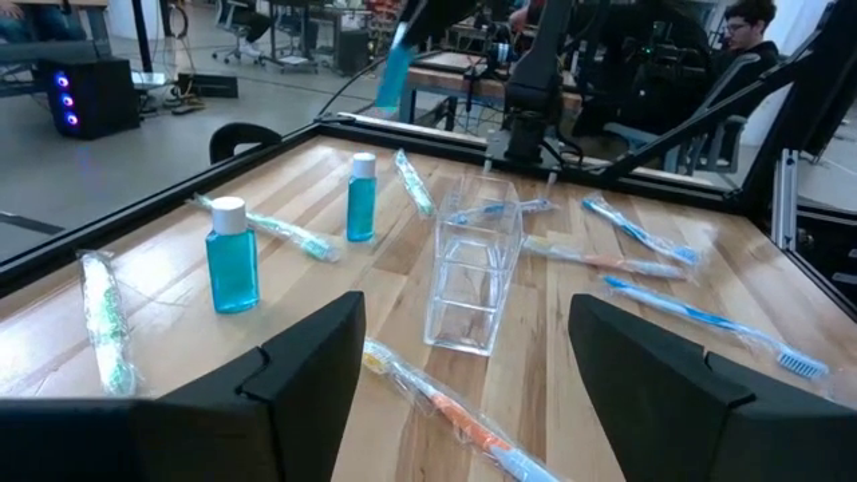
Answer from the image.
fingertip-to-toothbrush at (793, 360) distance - 38.9 centimeters
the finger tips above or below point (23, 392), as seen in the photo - above
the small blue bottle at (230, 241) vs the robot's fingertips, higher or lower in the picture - higher
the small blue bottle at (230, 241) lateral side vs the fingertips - left
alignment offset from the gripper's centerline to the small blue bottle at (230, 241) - 15.7 centimeters to the left, then 5.0 centimeters down
